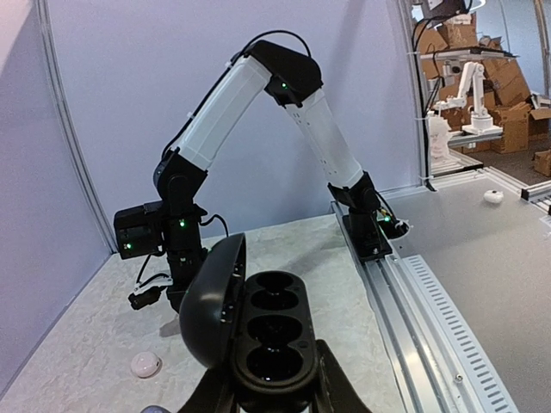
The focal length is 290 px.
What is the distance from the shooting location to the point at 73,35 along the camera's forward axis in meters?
0.655

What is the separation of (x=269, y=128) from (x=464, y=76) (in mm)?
956

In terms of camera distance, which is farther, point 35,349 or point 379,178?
point 379,178

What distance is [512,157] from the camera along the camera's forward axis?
8.937 ft

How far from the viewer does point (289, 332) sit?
9.1cm

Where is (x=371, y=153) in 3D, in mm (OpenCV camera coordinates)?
(272, -136, 777)

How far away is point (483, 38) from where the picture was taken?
299.1cm

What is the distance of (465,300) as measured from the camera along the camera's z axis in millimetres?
376

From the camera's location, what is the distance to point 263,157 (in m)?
0.785

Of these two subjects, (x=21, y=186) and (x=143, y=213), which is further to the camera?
(x=21, y=186)

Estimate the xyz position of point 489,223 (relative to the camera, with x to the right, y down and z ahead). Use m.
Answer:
(0.484, 0.046, 0.534)

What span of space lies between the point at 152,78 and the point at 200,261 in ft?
1.839

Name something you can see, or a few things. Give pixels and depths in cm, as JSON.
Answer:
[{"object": "black charging case", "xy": [271, 330], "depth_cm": 9.2}, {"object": "metal rail", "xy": [430, 293], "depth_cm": 41.5}]

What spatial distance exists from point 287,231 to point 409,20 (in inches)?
25.91

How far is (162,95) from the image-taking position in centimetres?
73.1

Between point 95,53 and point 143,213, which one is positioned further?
point 95,53

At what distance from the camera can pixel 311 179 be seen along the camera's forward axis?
804mm

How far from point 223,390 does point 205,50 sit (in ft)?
2.568
